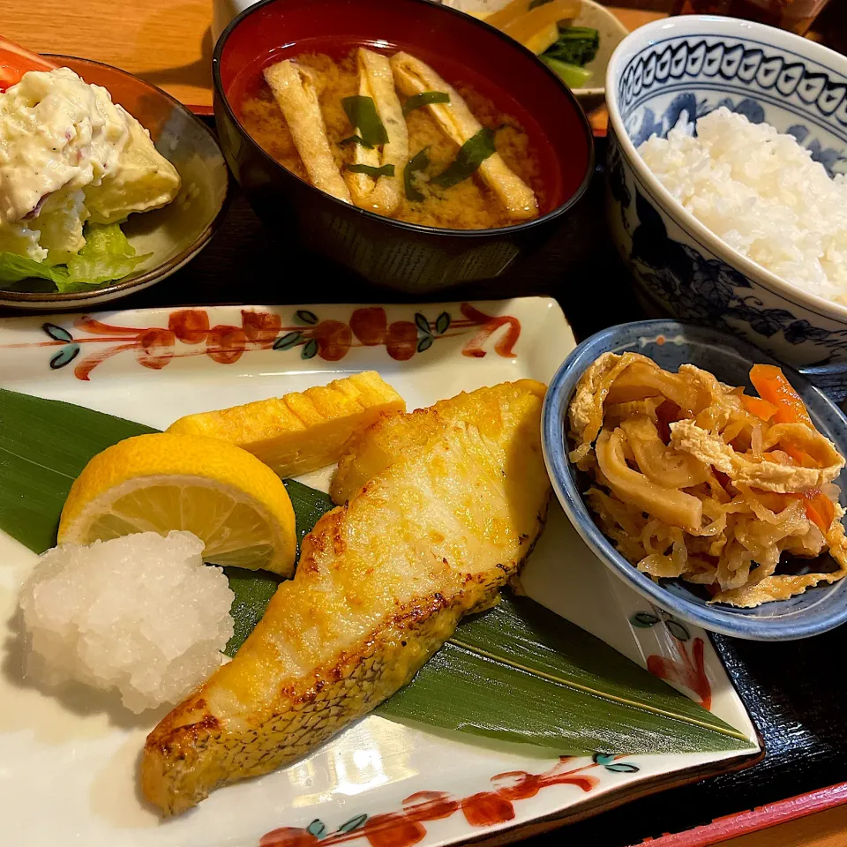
[INFO] Euclidean distance the grilled fish fillet seen at column 367, row 594 to the lemon wedge seen at column 185, row 499 (mm): 53
[INFO] closer one (the grilled fish fillet, the point at column 512, row 130): grilled fish fillet
[INFO] distance from camera to the lemon wedge (mm): 265
[INFO] the green bamboo leaf seen at column 554, row 691 camera range (mm): 278
